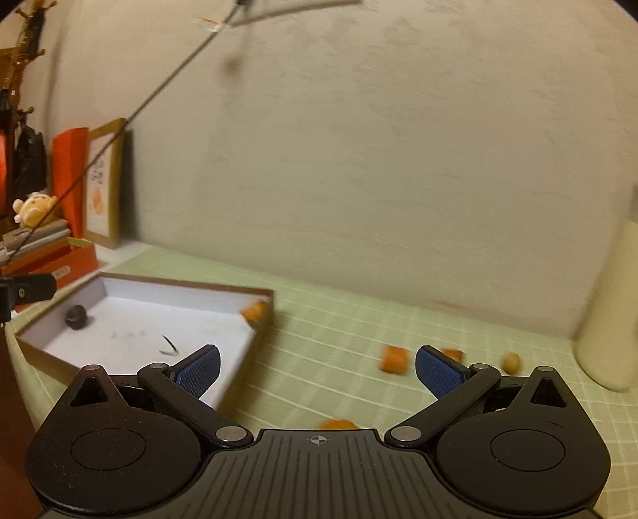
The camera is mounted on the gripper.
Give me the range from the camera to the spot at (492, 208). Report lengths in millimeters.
Approximately 371 millimeters.
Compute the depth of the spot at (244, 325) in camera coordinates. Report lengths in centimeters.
Approximately 38.8 centimeters.
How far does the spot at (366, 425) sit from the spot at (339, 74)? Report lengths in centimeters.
Approximately 47.3 centimeters.
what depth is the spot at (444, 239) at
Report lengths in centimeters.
Approximately 42.1 centimeters.
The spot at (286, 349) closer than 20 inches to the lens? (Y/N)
Y.
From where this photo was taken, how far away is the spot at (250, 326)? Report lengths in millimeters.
Approximately 384 millimeters.
